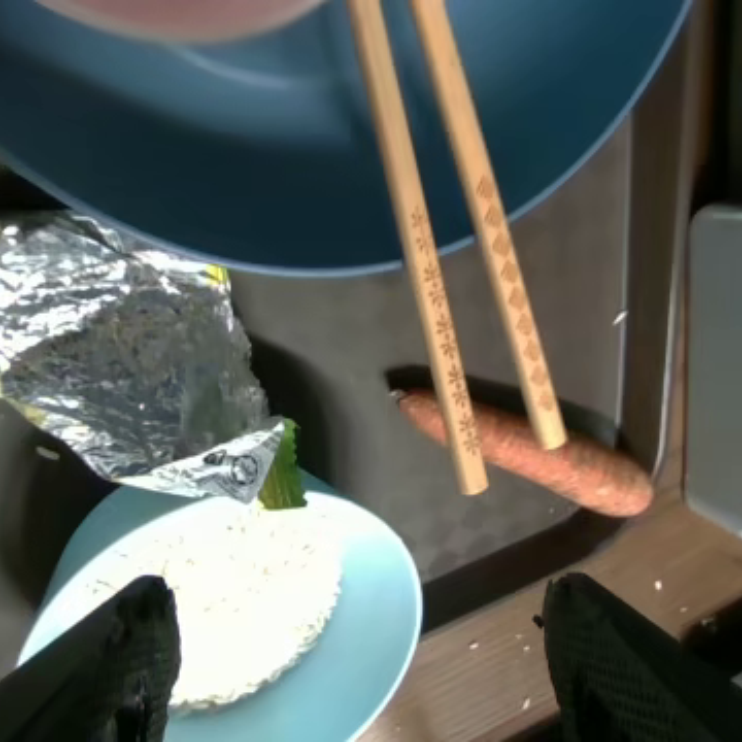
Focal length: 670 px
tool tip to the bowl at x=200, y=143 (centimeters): 12.7
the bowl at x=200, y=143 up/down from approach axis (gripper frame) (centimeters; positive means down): -4.9
